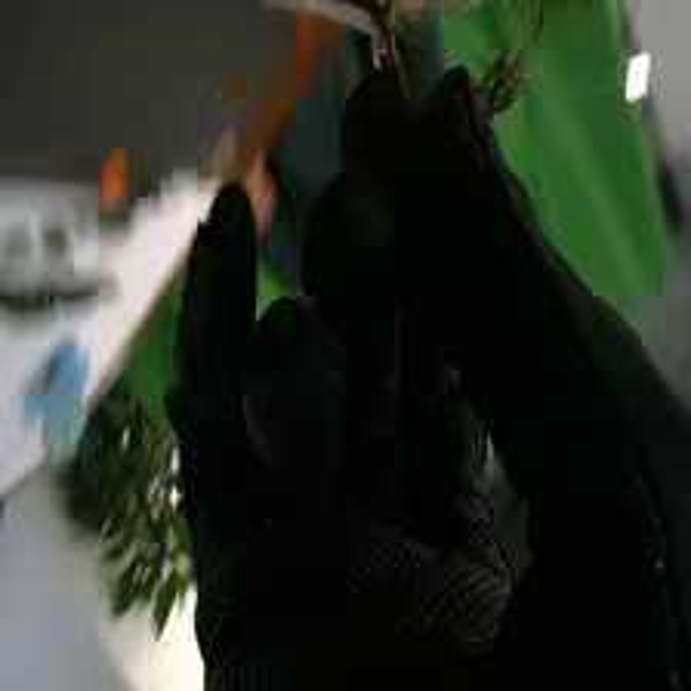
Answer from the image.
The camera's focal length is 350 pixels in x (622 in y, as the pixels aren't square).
- Give an estimate of the distance between the surface at (260, 115) and the surface at (593, 94).
A: 352.1 centimetres
B: 573.8 centimetres
C: 216.0 centimetres
D: 132.5 centimetres
- D
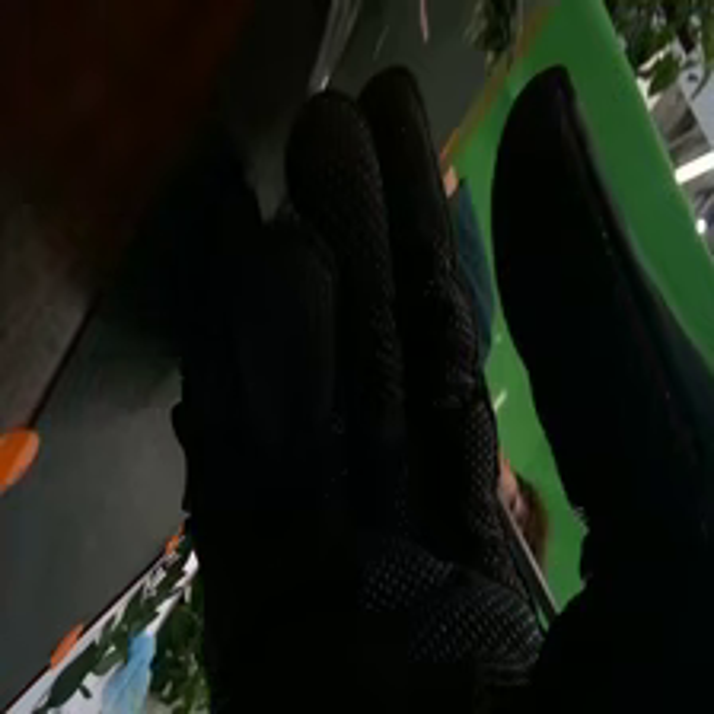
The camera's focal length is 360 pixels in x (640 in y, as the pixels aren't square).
- Give an estimate of the distance between the surface at (683, 234) and the surface at (116, 486).
A: 78.8 centimetres
B: 155.9 centimetres
C: 20.1 centimetres
D: 39.8 centimetres
- B
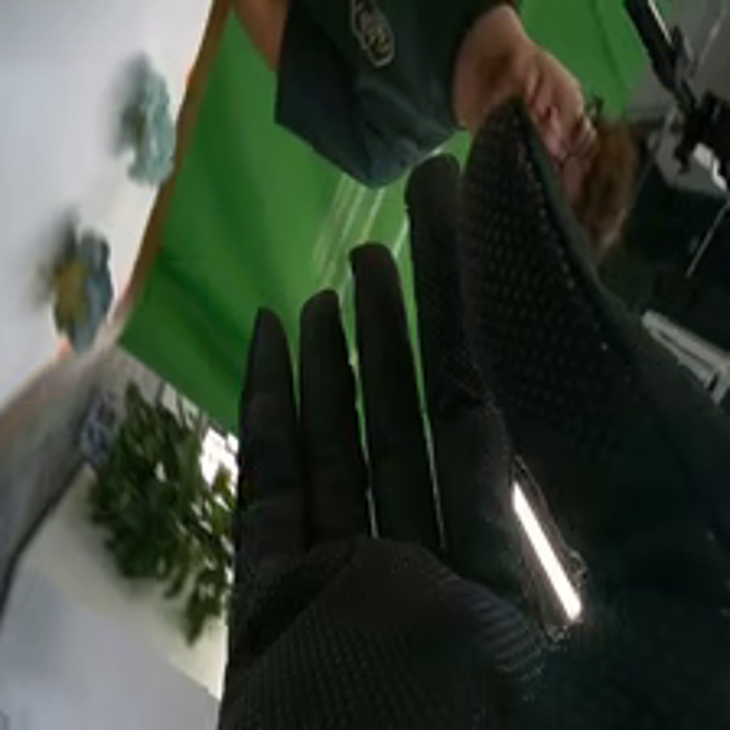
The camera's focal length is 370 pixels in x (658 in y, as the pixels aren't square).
- Give an estimate of the distance between the surface at (219, 382) and the surface at (184, 210).
A: 35.6 centimetres
B: 69.6 centimetres
C: 9.3 centimetres
D: 18.3 centimetres
- A
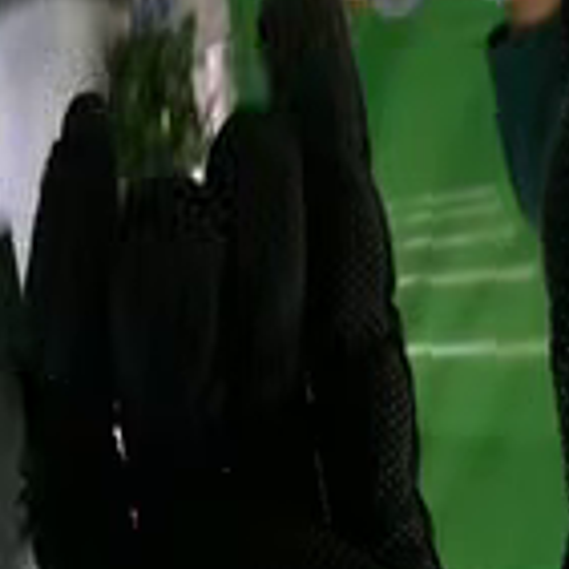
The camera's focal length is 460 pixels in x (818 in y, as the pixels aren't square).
- Give an estimate of the distance between the surface at (510, 252) and the surface at (522, 458).
A: 32.5 centimetres
B: 65.6 centimetres
- A
